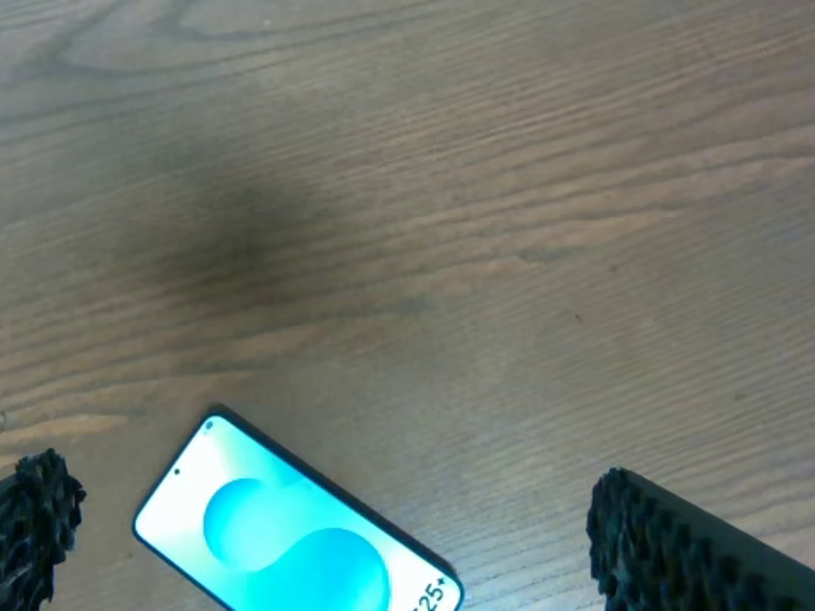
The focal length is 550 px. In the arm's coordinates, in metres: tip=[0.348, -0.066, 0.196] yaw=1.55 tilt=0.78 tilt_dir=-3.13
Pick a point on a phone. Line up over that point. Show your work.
Phone: at (250, 523)
Where the gripper would land: (339, 494)
Gap right in the image ≈ -0.045 m
Gap up in the image ≈ -0.014 m
Image right, in the arm's axes = (cos(yaw), sin(yaw)) = (cos(1.55), sin(1.55)) = (0.021, 1.000)
Image up, in the arm's axes = (-sin(yaw), cos(yaw)) = (-1.000, 0.021)
Move = gap right × image right + gap up × image up = -0.045 × (0.021, 1.000) + (-0.014) × (-1.000, 0.021) = (0.013, -0.045) m
Target = tip + move = (0.348, -0.066) + (0.013, -0.045) = (0.361, -0.111) m
Length of the move = √(0.013² + (-0.045)²) = 0.047 m
Lined up before moving (within 0.02 m)? 0.047 ≥ 0.02, so no
